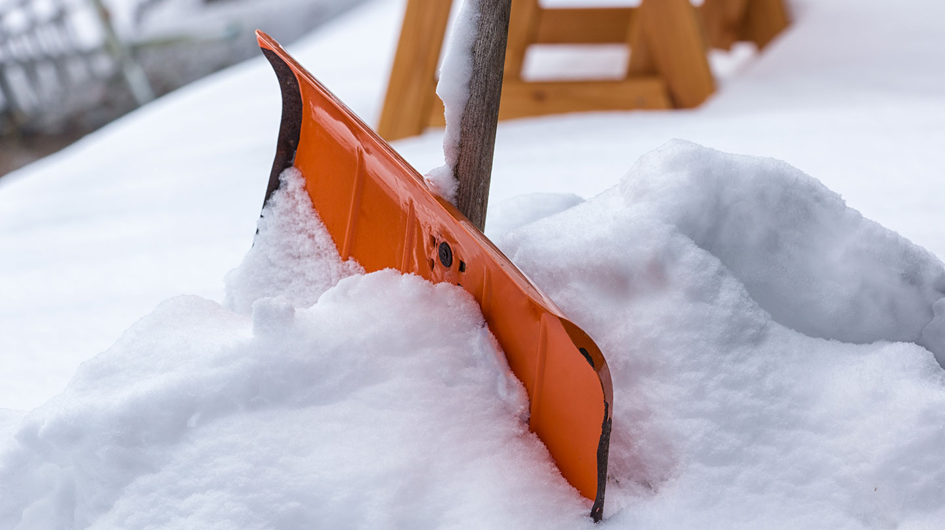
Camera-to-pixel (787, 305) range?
about 83.9 centimeters
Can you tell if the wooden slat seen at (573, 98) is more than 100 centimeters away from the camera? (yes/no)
yes
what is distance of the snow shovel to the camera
about 84.4 centimeters
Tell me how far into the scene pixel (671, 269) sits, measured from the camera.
about 82.0 centimeters
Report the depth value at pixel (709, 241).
about 84.3 centimeters
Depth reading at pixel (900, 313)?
about 84.0 centimeters
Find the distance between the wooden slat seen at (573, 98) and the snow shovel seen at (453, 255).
about 117.6 centimeters
